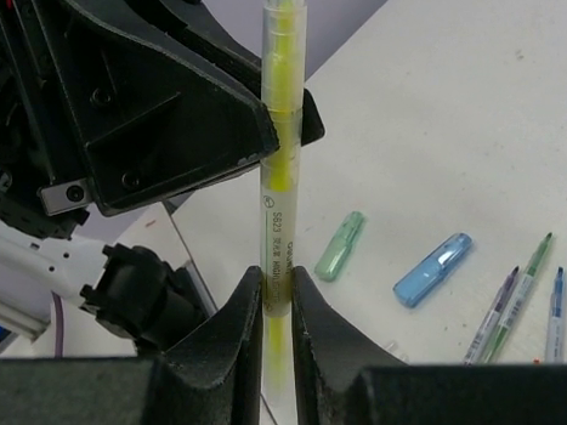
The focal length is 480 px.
The spot at pixel column 414, row 324 appears at a camera distance of 426 mm.
The spot at pixel column 219, row 135 appears at a camera distance of 124 mm.
The spot at pixel column 193, row 107 appears at a camera distance of 128 mm.
The spot at pixel column 231, row 131 appears at a camera distance of 120 mm.
The spot at pixel column 12, row 351 appears at a camera distance of 808 mm.
The spot at pixel column 543, row 38 appears at a camera distance of 531 mm.
The spot at pixel column 474, row 270 appears at a camera distance of 422 mm.
